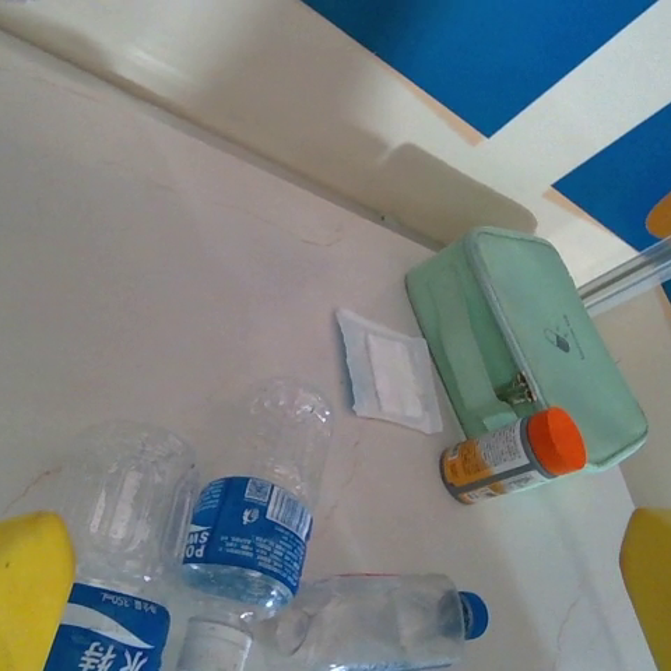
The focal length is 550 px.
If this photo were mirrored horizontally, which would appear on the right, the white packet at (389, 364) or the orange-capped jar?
The white packet.
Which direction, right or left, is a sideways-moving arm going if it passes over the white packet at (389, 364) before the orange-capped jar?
Right.
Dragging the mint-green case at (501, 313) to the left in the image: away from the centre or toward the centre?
Toward the centre.
